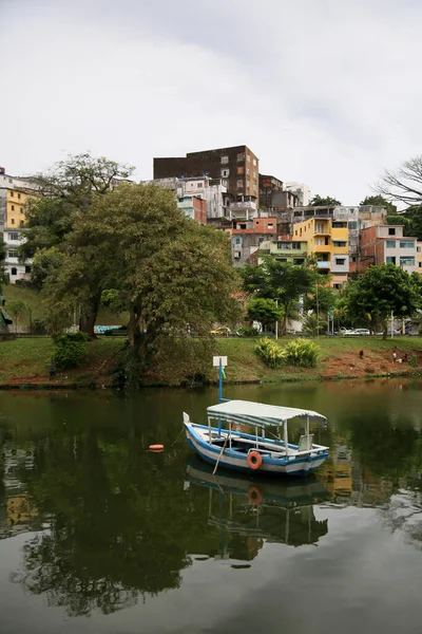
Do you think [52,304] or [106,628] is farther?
[52,304]

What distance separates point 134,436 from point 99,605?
42.2 feet

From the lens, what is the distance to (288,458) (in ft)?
53.1

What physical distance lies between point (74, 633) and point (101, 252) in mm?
29133

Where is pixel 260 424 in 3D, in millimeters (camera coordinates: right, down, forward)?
(1534, 3348, 17188)

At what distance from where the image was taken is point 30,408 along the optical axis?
2962 centimetres

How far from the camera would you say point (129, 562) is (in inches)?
436

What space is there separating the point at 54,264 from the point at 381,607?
4636 centimetres

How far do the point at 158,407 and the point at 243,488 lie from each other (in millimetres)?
14181

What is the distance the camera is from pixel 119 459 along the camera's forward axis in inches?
750

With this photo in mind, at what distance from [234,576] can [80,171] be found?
3925 cm

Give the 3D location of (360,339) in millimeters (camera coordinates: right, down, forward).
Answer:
(13671, 2077, 50344)

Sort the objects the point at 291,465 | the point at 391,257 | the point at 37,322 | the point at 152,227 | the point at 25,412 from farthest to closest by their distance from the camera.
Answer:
the point at 391,257
the point at 37,322
the point at 152,227
the point at 25,412
the point at 291,465

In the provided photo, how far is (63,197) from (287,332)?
91.4 feet

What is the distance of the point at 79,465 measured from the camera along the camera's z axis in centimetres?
1833

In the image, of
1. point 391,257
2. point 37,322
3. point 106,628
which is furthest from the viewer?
point 391,257

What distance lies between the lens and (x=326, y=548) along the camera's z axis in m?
11.8

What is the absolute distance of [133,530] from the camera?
12648 millimetres

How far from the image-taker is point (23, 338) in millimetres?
46688

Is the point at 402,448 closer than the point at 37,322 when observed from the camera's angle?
Yes

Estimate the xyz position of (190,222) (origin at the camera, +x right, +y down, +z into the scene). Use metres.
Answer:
(-1.42, -6.52, 37.94)

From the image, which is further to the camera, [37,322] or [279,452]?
[37,322]

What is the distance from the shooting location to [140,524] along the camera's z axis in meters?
13.0
